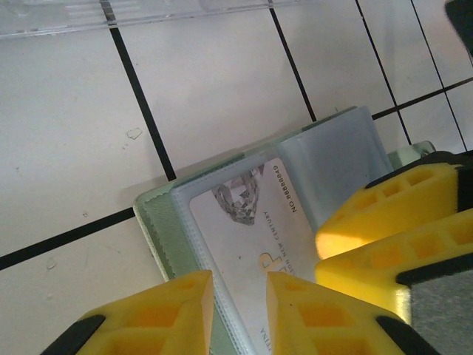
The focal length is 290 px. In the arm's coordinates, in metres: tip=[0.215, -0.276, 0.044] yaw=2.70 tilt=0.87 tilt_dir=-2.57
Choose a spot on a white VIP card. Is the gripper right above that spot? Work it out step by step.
White VIP card: at (244, 229)
Where the gripper would land: (193, 277)
Offset right in the picture ~ 0.018 m
Offset up in the picture ~ 0.020 m
Picture right, in the arm's axes = (cos(yaw), sin(yaw)) = (cos(2.70), sin(2.70)) = (-0.904, 0.427)
Picture up, in the arm's axes = (-sin(yaw), cos(yaw)) = (-0.427, -0.904)
Move = offset right * picture right + offset up * picture up = 0.018 * (-0.904, 0.427) + 0.020 * (-0.427, -0.904) = (-0.025, -0.010) m
Goal = tip + move = (0.215, -0.276) + (-0.025, -0.010) = (0.190, -0.286) m
Length of the move = sqrt((-0.025)**2 + (-0.010)**2) = 0.027 m
Lined up (within 0.02 m)? 0.027 >= 0.02, so no
